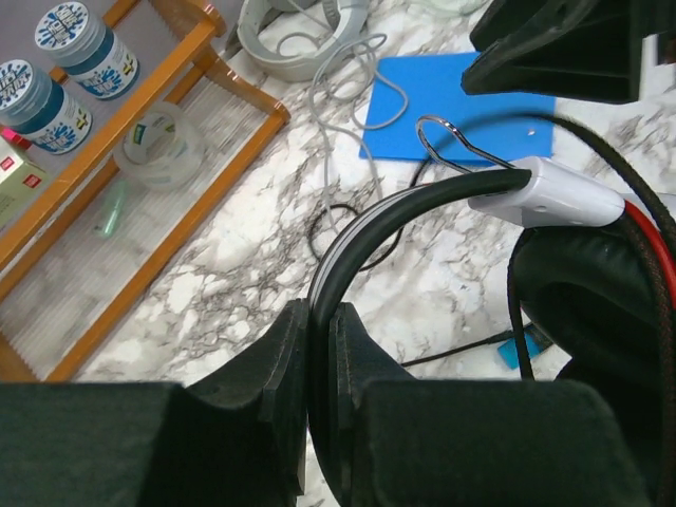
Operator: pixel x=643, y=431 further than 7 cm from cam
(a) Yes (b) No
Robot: (a)
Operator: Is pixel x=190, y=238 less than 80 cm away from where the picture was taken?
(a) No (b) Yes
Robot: (b)
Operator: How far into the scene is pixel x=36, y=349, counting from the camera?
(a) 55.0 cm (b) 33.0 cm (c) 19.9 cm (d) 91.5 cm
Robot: (a)
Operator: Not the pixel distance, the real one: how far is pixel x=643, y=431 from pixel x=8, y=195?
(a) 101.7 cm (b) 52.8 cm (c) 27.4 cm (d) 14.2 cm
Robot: (b)
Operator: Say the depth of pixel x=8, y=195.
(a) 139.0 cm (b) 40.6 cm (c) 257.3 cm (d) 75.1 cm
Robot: (b)
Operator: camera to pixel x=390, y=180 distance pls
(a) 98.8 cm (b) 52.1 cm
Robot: (b)
